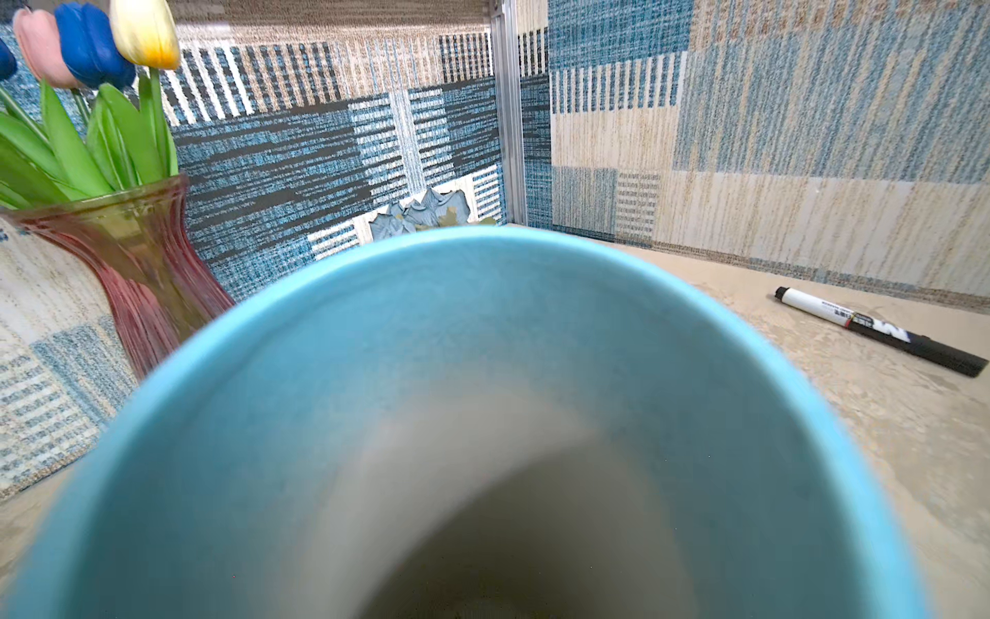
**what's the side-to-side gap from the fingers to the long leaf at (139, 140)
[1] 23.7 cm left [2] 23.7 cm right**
[1]

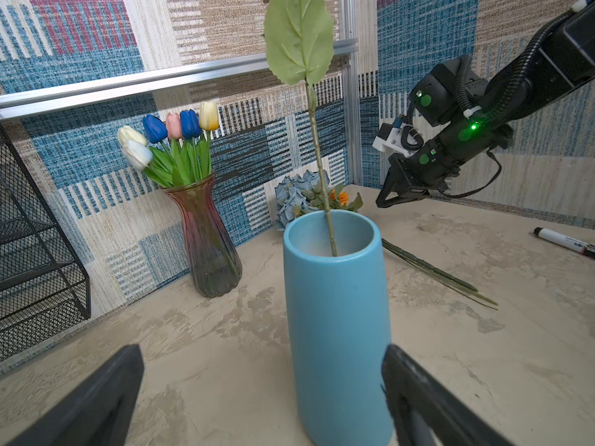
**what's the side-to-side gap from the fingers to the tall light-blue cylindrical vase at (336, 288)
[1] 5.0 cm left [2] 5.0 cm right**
[2]

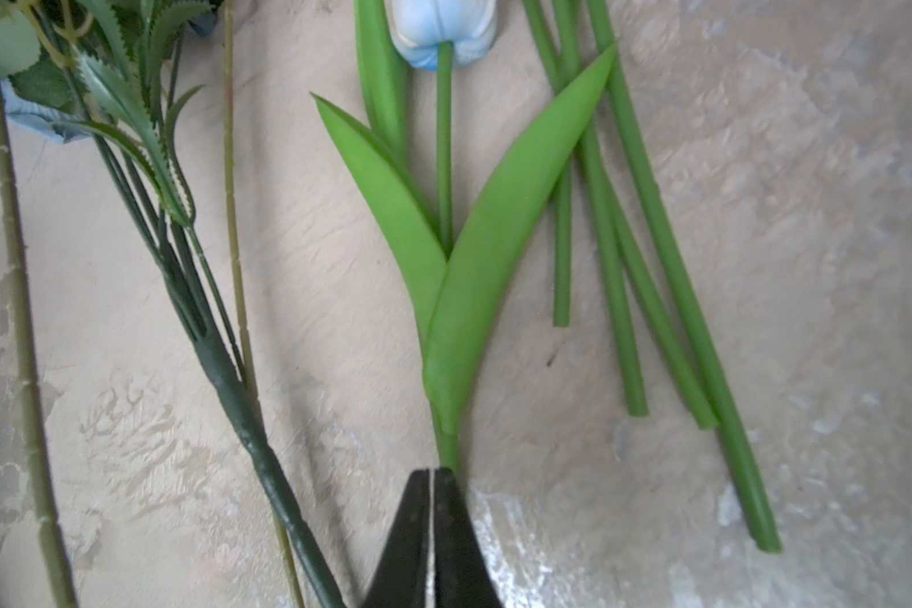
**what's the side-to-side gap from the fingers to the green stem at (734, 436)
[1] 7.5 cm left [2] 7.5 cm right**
[2]

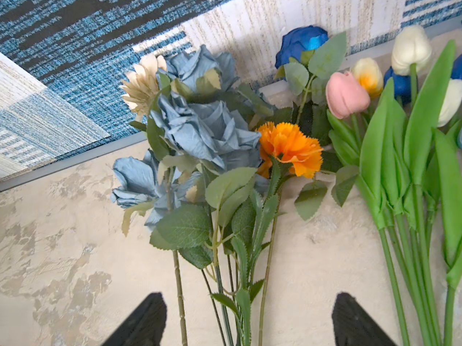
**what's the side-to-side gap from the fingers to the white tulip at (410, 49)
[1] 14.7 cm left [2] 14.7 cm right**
[2]

